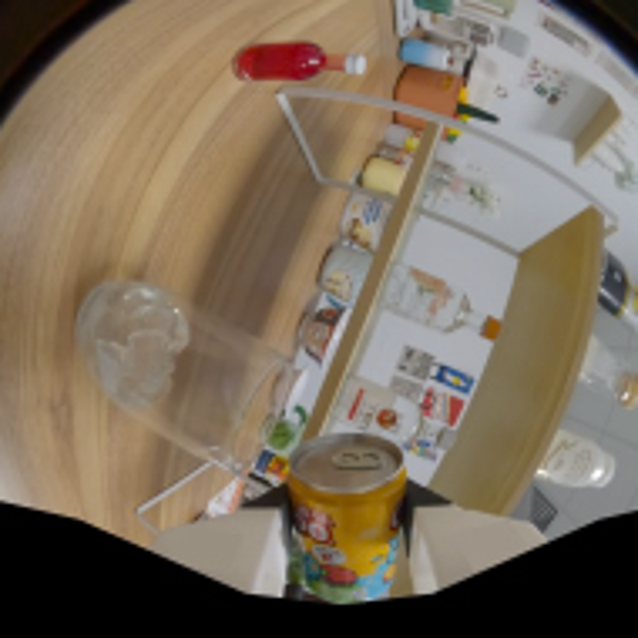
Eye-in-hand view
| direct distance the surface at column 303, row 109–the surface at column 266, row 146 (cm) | 8.0 |
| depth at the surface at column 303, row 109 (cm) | 27.8 |
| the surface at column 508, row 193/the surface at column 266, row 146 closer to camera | surface at column 266, row 146 |
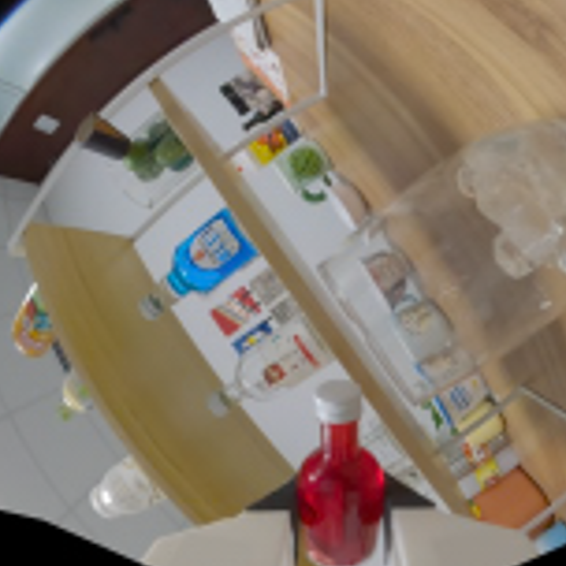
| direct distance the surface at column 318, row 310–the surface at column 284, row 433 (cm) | 213.8 |
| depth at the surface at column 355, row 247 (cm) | 9.5 |
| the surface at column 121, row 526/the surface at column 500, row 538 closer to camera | surface at column 500, row 538 |
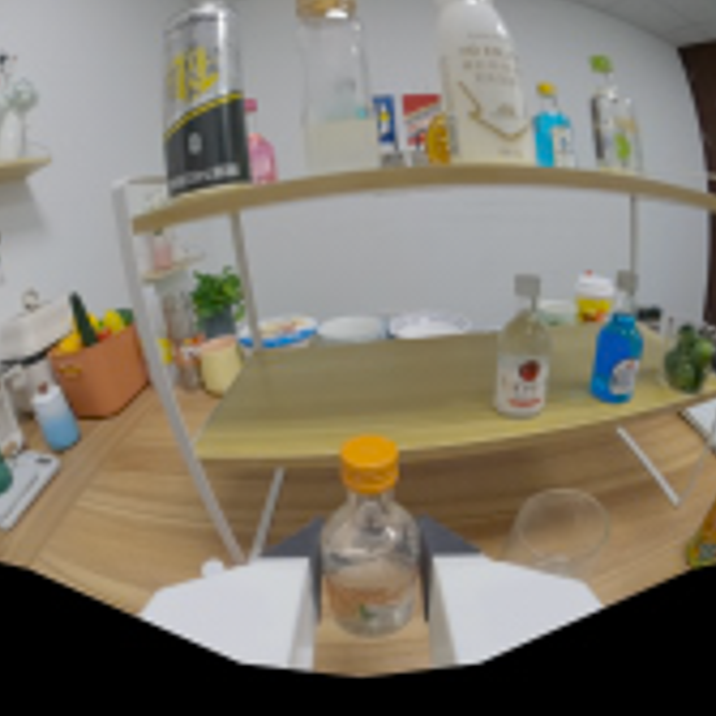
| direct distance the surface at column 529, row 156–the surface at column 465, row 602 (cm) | 21.7 |
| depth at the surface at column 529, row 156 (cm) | 17.8 |
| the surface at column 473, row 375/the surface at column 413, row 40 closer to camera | surface at column 473, row 375 |
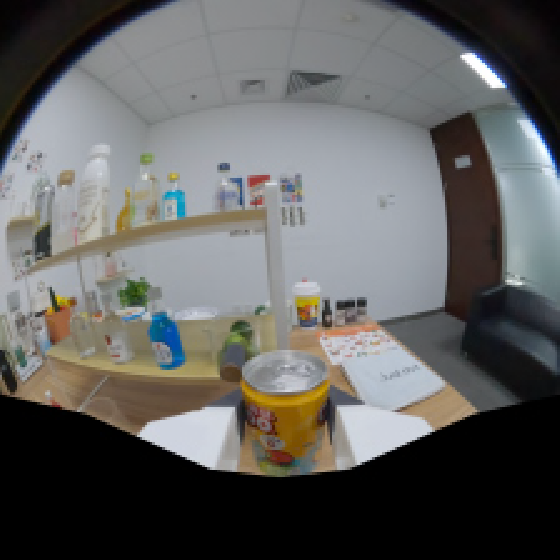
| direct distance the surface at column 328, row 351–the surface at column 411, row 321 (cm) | 232.8 |
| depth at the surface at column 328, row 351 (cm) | 54.6 |
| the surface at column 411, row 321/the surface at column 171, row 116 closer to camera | surface at column 171, row 116 |
